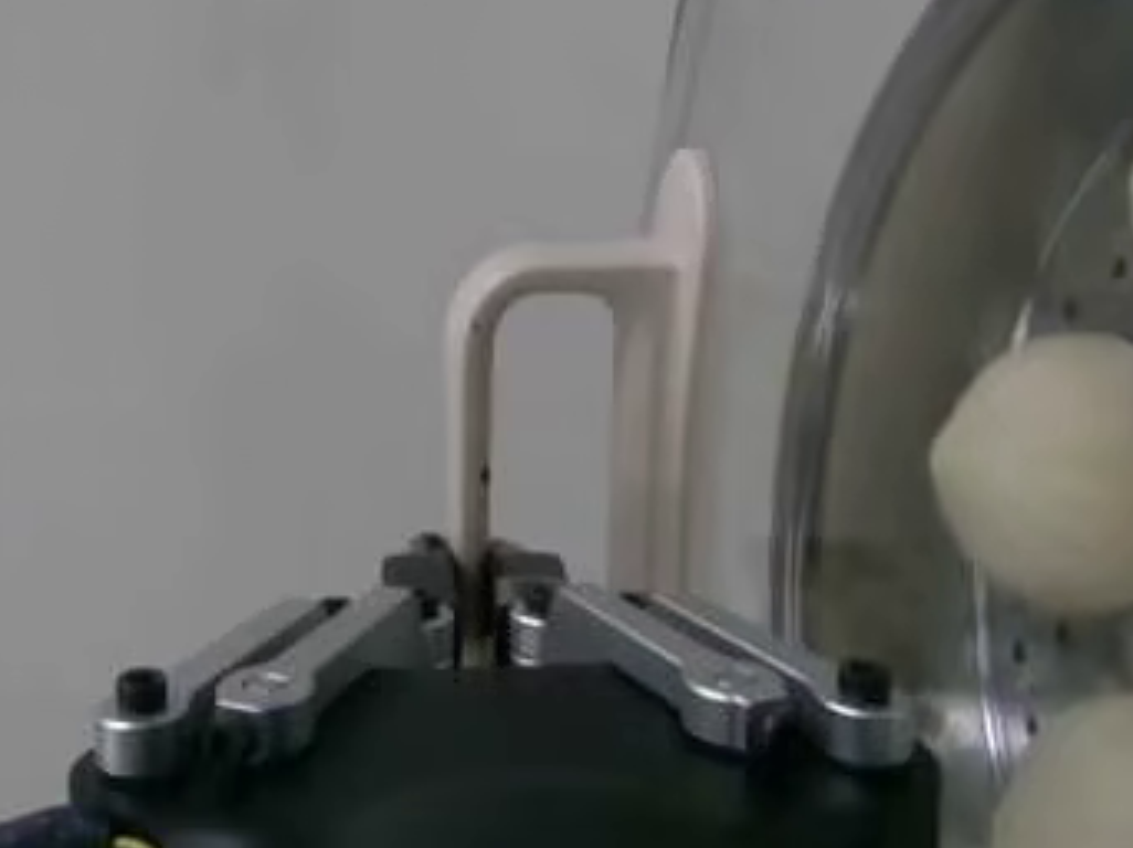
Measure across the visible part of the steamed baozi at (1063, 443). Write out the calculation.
Physical size ~ 7.5 cm
Edges: (1063, 336), (1063, 614)
Size in the image = 614 - 336 = 278 px
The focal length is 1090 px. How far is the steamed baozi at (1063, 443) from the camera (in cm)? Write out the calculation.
Distance = focal length * physical size / size in the image = 1090 * 7.5 / 278 = 29.4 cm
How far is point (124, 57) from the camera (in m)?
0.52
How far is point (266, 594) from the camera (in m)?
0.56
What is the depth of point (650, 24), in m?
0.51
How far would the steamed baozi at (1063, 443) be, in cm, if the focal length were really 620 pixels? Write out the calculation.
Distance = focal length * physical size / size in the image = 620 * 7.5 / 278 = 16.7 cm
